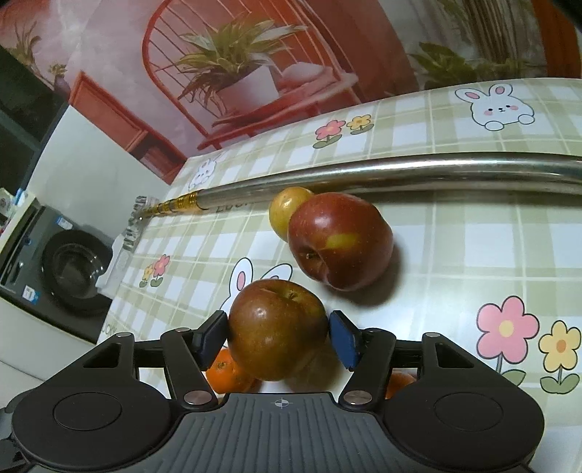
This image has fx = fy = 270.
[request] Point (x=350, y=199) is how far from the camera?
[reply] 16.7 cm
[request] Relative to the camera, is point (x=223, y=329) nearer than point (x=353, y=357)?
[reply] no
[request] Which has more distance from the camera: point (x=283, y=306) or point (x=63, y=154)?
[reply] point (x=63, y=154)
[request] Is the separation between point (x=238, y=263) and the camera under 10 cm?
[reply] no
